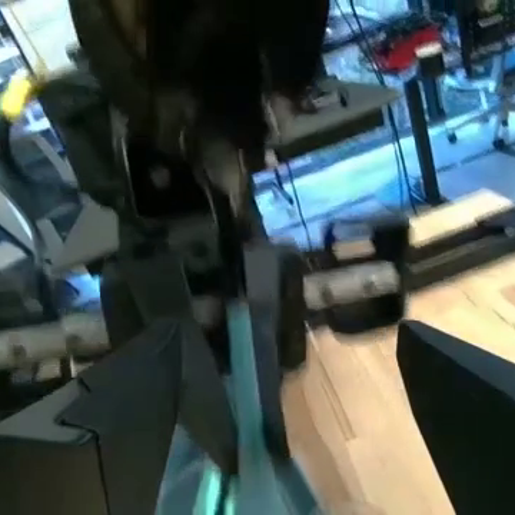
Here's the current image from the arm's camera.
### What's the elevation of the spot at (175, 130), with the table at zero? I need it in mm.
Roughly 326 millimetres

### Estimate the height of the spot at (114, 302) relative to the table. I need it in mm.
Roughly 286 millimetres

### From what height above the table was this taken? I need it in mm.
Roughly 357 millimetres

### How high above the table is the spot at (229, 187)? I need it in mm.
Roughly 296 millimetres

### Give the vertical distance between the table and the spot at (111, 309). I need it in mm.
Roughly 284 millimetres

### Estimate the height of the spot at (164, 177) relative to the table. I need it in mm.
Roughly 310 millimetres

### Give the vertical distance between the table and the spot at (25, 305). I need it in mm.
Roughly 289 millimetres

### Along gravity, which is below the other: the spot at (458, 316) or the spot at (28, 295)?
The spot at (458, 316)

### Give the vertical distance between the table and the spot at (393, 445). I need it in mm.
Roughly 0 millimetres

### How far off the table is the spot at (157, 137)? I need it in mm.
Roughly 326 millimetres

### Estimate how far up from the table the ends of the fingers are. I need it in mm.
Roughly 288 millimetres

